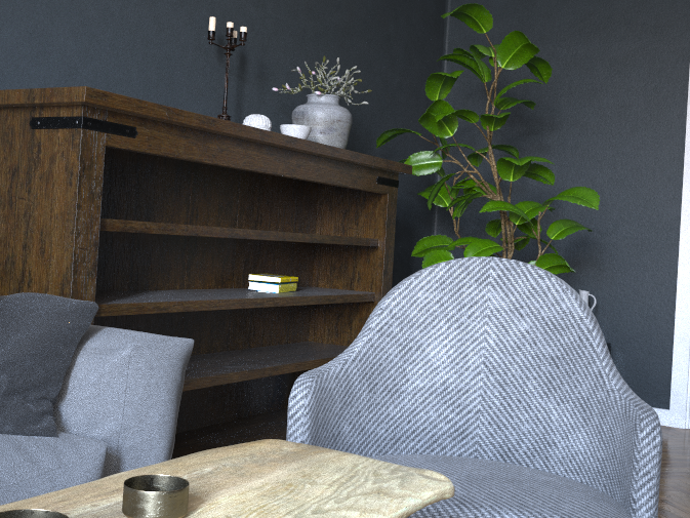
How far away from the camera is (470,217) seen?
5196mm

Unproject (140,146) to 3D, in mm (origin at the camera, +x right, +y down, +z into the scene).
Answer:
(-564, -312, 2494)

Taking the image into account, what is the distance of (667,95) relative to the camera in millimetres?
4679

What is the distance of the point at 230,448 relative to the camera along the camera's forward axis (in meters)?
1.18

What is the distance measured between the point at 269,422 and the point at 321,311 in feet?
2.03

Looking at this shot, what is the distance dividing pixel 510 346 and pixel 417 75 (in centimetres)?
336

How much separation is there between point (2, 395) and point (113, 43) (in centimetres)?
156

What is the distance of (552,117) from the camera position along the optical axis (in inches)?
196

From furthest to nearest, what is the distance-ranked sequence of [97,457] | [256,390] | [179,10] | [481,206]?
[481,206], [256,390], [179,10], [97,457]

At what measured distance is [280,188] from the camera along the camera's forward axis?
149 inches

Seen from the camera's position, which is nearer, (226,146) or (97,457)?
(97,457)

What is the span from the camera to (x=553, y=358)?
179cm

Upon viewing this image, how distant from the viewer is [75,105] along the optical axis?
2.31 meters

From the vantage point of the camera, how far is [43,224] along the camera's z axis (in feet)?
7.75

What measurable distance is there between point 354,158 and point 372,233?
548 mm

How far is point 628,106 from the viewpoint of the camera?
15.7ft

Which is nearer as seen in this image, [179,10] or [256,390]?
[179,10]

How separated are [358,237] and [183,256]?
30.2 inches

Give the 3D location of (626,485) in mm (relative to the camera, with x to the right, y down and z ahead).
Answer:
(475, 381, 1553)

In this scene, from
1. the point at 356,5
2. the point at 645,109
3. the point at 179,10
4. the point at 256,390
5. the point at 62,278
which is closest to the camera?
the point at 62,278

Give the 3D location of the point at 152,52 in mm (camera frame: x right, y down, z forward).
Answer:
(-669, -715, 3123)

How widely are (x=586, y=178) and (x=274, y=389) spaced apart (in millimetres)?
2129

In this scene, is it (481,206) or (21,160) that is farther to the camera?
(481,206)
